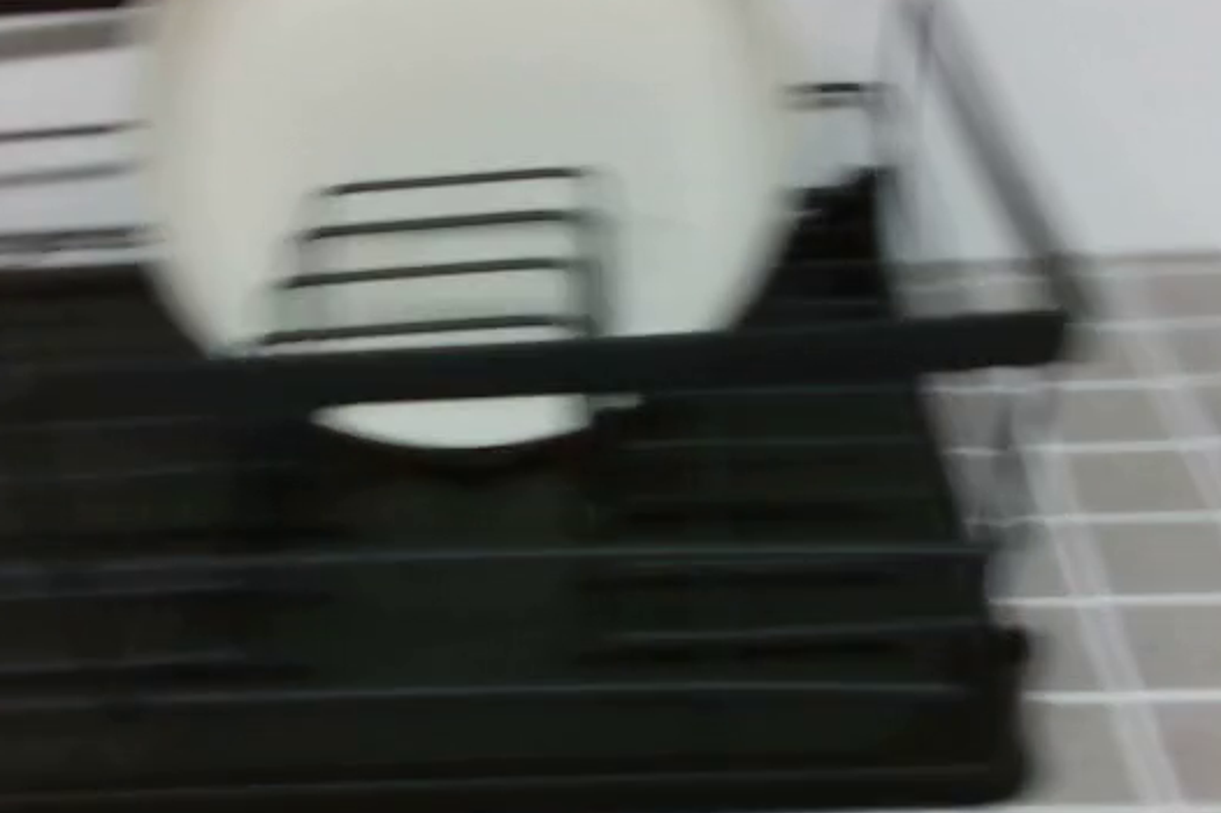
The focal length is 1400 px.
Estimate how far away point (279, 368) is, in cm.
31.0
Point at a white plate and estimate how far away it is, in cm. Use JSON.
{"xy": [302, 84], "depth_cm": 50.1}
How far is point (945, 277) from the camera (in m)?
0.611
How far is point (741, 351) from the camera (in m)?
0.306
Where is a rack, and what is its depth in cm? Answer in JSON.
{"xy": [112, 595], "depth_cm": 44.5}
